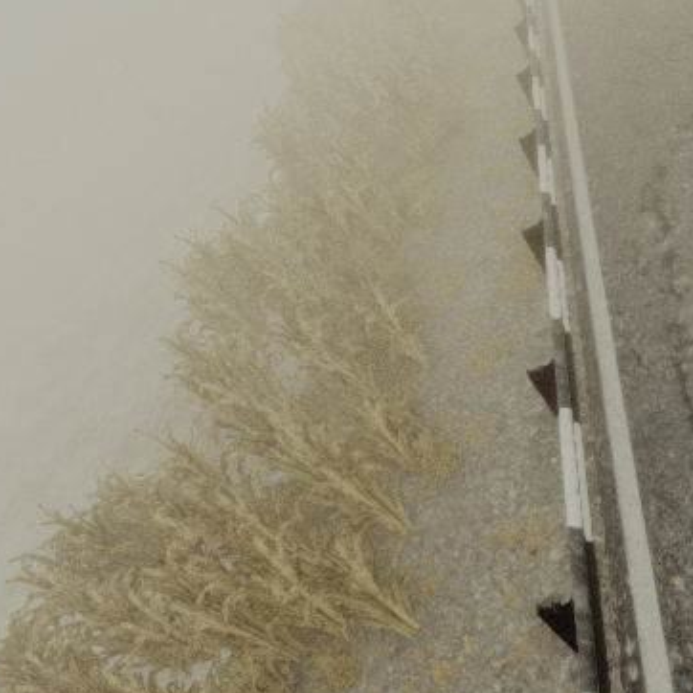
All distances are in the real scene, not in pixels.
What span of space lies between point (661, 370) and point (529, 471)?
149 centimetres

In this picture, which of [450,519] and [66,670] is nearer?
[450,519]

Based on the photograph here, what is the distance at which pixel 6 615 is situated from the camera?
10.4 metres

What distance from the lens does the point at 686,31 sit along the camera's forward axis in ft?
28.3

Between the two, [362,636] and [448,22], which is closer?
[362,636]

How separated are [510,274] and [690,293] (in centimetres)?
240

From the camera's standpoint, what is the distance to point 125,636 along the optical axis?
6648 millimetres

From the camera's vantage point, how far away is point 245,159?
20.6 m

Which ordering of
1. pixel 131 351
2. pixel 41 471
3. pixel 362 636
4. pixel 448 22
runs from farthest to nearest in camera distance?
pixel 448 22
pixel 131 351
pixel 41 471
pixel 362 636

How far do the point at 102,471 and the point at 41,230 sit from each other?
33855 mm

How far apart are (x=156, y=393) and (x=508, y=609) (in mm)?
9063

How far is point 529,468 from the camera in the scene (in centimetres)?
584

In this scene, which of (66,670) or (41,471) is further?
(41,471)

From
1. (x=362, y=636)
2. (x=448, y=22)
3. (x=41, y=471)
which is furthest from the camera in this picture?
(x=448, y=22)

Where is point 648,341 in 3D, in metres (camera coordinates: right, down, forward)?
(2.81, -0.06, 5.73)

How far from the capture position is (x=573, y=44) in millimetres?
10605

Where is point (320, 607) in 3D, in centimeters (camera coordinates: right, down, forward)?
(-24, 236, 569)

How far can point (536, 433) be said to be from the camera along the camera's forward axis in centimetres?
603

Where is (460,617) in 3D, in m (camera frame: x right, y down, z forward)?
(0.96, 2.28, 5.31)

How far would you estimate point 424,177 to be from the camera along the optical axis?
393 inches
